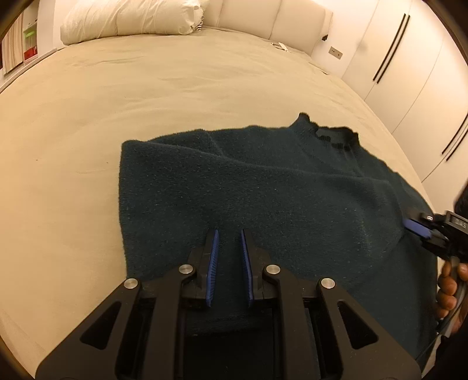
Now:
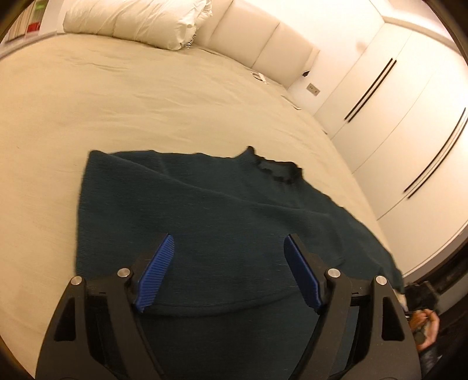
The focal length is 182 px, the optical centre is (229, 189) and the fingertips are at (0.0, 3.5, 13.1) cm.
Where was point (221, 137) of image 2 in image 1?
[268, 107]
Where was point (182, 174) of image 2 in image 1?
[239, 152]
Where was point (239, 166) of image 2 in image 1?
[297, 135]
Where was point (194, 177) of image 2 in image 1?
[252, 153]
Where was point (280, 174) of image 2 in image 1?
[337, 140]
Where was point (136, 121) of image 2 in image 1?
[169, 102]
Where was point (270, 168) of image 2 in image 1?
[327, 134]
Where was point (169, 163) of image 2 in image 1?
[222, 141]
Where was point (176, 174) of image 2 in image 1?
[233, 152]
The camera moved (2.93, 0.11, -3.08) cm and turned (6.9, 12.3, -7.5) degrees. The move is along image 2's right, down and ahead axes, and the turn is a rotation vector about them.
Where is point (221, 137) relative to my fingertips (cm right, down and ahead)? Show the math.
Same point in image 1: (268, 107)
Lens distortion: too large to triangulate
Depth ≈ 31.0 cm
Right of the camera ≈ -1.5 cm
Down from the camera ≈ -9.1 cm
Offset = (right, down, depth) - fingertips = (-1.5, -9.1, 31.0) - (0.0, 3.5, 13.1) = (-1.5, -12.6, 17.9) cm
Would closing now pinch that exact spot? no
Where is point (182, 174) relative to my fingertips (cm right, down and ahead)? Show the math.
Same point in image 1: (239, 152)
Lens distortion: too large to triangulate
Depth ≈ 19.1 cm
Right of the camera ≈ -5.1 cm
Down from the camera ≈ -1.6 cm
Offset = (right, down, depth) - fingertips = (-5.1, -1.6, 19.1) - (0.0, 3.5, 13.1) = (-5.1, -5.1, 6.0) cm
Would closing now pinch that exact spot? no
